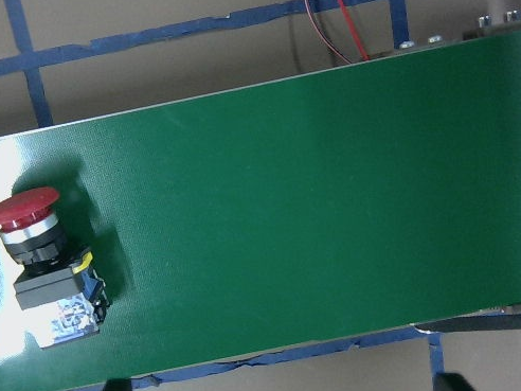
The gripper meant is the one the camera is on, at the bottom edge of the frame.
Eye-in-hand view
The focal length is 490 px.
quick check: the red cap left or right of the tool tip
Answer: Confirmed: left.
how far ahead of the gripper tips is the red cap along its axis
Answer: Still 8.8 centimetres.
Which way in the onboard image, up or down, gets the tool pointing at the red cap?
Answer: Needs to go up.
